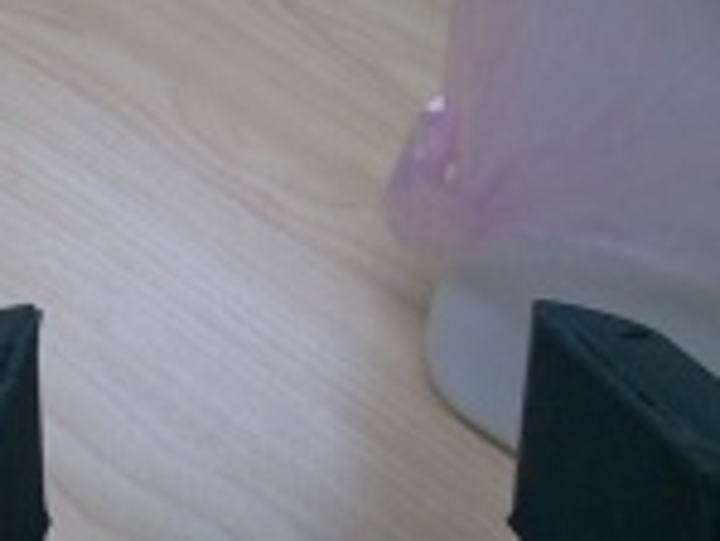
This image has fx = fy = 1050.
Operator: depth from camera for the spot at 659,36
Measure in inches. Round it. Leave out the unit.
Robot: 7
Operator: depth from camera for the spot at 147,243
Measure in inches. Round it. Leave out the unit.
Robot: 12
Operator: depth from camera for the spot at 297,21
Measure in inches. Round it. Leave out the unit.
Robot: 15
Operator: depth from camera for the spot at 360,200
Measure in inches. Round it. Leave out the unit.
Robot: 13
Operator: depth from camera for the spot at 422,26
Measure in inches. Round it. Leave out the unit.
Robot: 15
